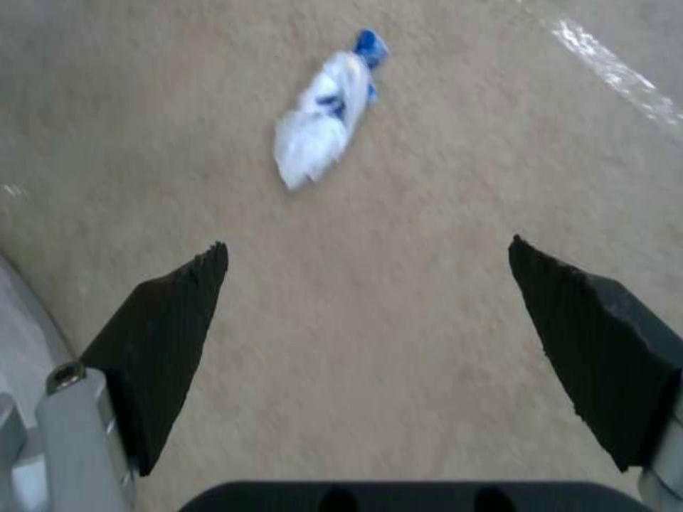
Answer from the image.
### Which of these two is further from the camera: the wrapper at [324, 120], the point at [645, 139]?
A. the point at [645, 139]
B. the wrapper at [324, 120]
A

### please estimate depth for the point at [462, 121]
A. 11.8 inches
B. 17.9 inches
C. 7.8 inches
B

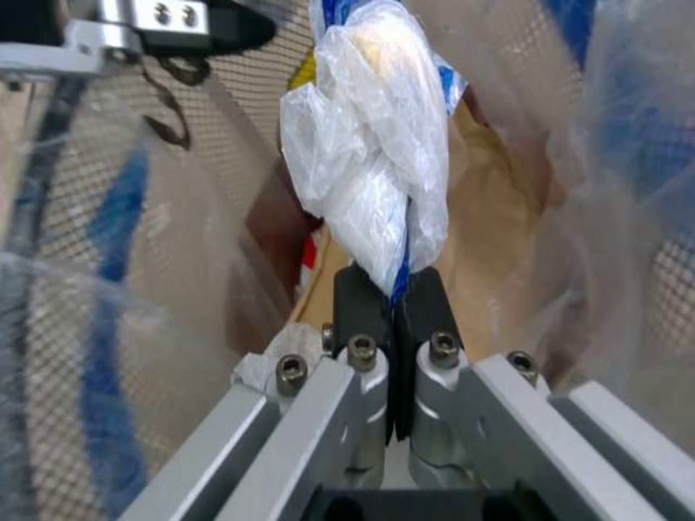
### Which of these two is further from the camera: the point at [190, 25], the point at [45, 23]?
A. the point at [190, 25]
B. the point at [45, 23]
A

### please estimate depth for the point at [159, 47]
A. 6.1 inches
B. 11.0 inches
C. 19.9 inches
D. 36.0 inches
A

